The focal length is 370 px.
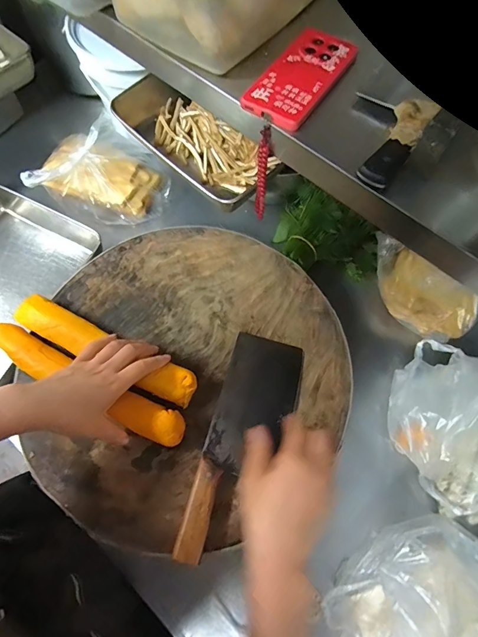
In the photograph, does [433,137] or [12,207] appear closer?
[433,137]

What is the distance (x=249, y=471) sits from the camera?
1.257 ft

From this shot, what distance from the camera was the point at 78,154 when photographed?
0.625 m

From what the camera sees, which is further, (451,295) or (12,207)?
(12,207)

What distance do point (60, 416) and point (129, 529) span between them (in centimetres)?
17.5

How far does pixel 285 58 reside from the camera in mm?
436

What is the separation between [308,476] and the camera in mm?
356

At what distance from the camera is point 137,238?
596mm

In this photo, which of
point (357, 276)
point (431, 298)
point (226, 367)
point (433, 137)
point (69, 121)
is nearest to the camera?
point (433, 137)

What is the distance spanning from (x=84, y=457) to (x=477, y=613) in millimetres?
447

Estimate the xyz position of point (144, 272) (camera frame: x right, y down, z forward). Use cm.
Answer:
(-15.0, -7.2, 57.8)

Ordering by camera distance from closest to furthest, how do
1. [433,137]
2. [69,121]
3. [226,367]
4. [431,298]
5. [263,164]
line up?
[433,137] → [263,164] → [226,367] → [431,298] → [69,121]

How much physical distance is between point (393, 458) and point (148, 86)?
702mm

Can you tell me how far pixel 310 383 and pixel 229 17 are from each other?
44.7 cm

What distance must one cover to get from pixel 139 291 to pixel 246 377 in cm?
21.3

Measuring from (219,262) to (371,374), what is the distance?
12.98 inches

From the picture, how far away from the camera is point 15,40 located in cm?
71.6

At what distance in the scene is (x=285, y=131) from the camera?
409mm

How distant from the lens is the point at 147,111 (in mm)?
607

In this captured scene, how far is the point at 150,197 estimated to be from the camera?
69.1 cm

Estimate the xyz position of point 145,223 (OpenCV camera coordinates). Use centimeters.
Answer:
(-18.0, -18.2, 70.5)

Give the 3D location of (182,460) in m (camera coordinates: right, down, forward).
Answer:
(-0.075, 0.187, 0.479)

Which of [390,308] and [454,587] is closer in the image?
[454,587]
